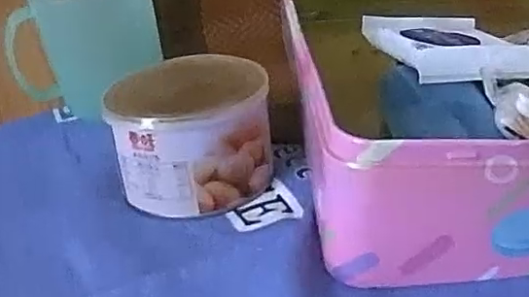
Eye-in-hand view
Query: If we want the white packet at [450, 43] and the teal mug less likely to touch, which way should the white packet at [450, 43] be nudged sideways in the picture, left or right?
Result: Right.
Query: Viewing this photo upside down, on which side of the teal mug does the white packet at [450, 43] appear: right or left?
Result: Left.
